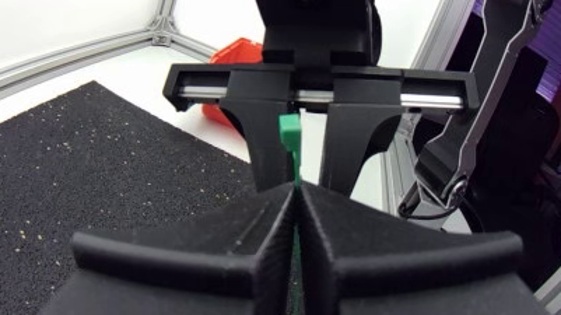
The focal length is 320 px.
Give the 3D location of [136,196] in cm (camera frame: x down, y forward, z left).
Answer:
(5.4, 36.7, 17.9)

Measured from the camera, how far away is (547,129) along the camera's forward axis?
1.106m

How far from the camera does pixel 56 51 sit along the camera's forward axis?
0.514m

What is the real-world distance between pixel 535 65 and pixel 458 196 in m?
1.672

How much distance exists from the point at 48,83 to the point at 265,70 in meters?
0.569

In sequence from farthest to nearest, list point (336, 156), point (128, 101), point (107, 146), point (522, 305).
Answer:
point (128, 101)
point (107, 146)
point (336, 156)
point (522, 305)

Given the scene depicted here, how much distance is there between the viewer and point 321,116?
0.804 metres

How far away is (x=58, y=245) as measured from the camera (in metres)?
0.264

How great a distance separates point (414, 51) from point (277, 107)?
28.32 inches

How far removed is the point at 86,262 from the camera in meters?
0.042

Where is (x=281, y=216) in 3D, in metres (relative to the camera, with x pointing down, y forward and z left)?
(0.014, 0.074, 0.000)

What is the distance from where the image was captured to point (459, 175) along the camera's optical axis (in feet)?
1.311

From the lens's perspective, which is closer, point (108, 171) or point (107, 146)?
point (108, 171)

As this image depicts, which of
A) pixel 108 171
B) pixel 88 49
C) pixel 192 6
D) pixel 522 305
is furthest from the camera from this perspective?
pixel 192 6

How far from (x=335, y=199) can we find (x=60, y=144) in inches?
17.08

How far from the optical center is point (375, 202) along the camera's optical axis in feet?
1.846

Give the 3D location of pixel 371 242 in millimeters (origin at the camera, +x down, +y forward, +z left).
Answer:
(15, 51, -15)

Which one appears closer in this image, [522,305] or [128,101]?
[522,305]

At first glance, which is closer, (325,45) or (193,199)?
(325,45)

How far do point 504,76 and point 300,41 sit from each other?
374 mm

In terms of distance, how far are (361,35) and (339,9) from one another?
0.018 metres

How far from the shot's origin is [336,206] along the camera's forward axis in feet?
0.258

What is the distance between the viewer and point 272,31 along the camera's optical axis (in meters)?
0.133
